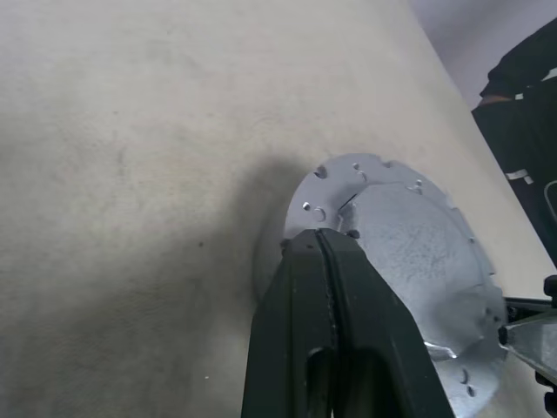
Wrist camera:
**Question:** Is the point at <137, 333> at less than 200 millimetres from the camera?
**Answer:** Yes.

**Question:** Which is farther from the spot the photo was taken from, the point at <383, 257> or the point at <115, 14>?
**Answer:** The point at <115, 14>.

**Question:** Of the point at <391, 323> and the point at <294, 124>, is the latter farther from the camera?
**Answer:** Yes.

